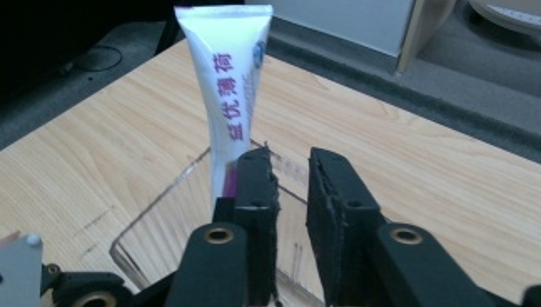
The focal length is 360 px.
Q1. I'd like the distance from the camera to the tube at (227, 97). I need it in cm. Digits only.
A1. 15.7

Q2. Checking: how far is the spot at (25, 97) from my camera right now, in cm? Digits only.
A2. 142.4

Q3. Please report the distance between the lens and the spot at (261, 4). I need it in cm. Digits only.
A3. 160.1

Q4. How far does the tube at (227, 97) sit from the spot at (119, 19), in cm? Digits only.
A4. 160.2

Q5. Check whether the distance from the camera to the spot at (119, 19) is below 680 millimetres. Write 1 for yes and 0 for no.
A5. 0

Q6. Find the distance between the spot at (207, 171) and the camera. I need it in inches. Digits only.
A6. 7.9

